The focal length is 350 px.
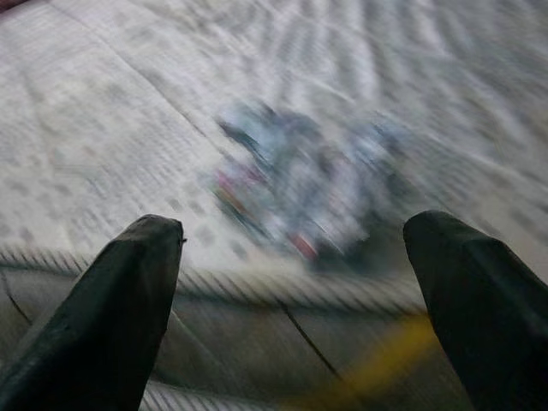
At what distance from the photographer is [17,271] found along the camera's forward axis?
171 millimetres

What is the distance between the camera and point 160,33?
0.40 meters

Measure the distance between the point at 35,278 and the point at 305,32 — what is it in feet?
0.99

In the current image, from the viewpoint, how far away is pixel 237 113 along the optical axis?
0.794 ft

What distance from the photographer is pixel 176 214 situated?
179mm

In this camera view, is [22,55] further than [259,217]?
Yes

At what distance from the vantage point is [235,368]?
0.487 feet

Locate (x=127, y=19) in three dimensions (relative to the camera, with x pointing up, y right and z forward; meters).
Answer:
(0.245, -0.194, 0.461)

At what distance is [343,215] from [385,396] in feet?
0.24

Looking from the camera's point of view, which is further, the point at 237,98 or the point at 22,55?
the point at 22,55

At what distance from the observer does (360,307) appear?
5.21 inches

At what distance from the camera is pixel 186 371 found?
156mm

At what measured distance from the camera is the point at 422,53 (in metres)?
0.27

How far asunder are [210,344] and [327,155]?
11.1 centimetres

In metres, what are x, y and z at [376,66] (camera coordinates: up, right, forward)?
(0.105, 0.078, 0.265)

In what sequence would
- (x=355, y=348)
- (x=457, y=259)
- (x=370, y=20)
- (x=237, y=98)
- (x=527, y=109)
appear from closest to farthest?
1. (x=457, y=259)
2. (x=355, y=348)
3. (x=527, y=109)
4. (x=237, y=98)
5. (x=370, y=20)

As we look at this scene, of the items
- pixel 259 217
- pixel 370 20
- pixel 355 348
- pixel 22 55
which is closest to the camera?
pixel 355 348

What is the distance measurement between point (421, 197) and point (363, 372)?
0.08m

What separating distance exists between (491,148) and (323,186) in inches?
3.57

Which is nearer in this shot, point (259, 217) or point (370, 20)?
point (259, 217)

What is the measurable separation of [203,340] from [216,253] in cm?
3.7

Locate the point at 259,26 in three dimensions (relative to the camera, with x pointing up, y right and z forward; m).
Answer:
(0.187, -0.014, 0.369)

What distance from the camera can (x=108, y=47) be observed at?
395mm
